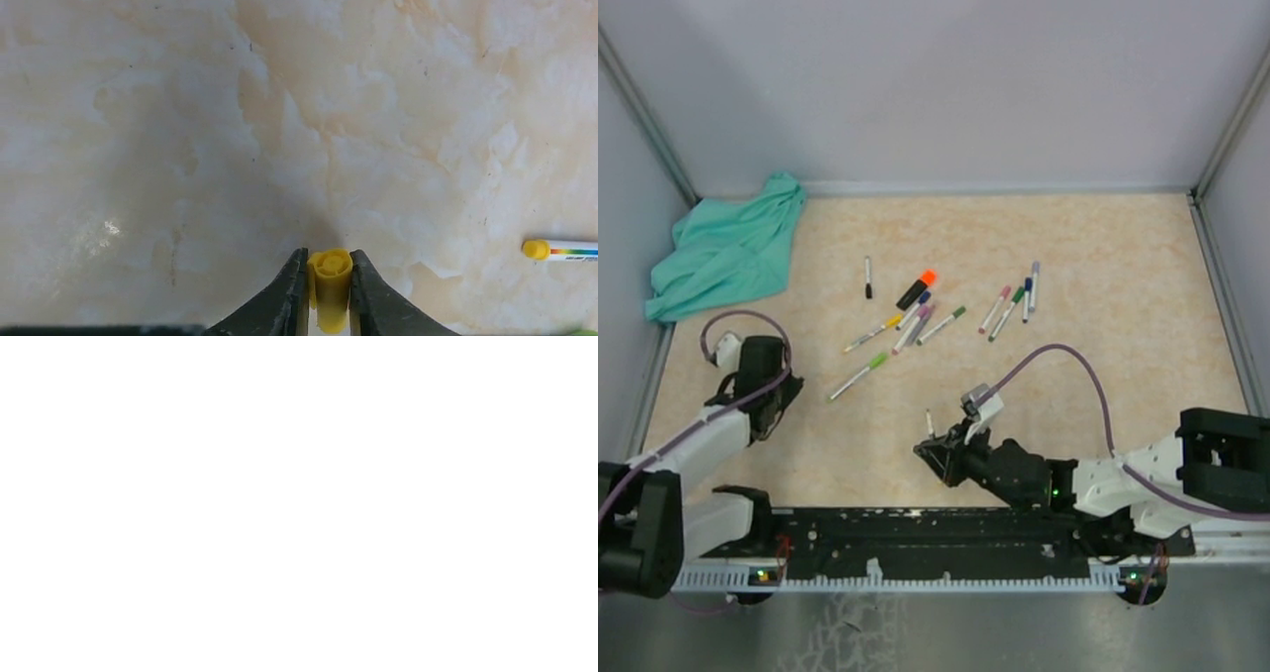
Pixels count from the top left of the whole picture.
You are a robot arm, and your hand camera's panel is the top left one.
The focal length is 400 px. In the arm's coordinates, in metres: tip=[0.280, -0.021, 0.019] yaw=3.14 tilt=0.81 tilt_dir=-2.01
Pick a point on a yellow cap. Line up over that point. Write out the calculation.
Yellow cap: pixel (330, 271)
Where the gripper would land: (323, 255)
Error right in the picture ≈ -0.009 m
Error up in the picture ≈ 0.004 m
Picture right, in the arm's axes = (cos(yaw), sin(yaw)) = (cos(3.14), sin(3.14)) = (-1.000, 0.002)
Picture up, in the arm's axes = (-sin(yaw), cos(yaw)) = (-0.002, -1.000)
Move = error right × picture right + error up × picture up = -0.009 × (-1.000, 0.002) + 0.004 × (-0.002, -1.000) = (0.009, -0.004) m
Target = tip + move = (0.280, -0.021) + (0.009, -0.004) = (0.289, -0.025) m
Distance to move = √(0.009² + (-0.004)²) = 0.010 m
Lined up before the move (within 0.02 m)? 0.010 < 0.02, so yes
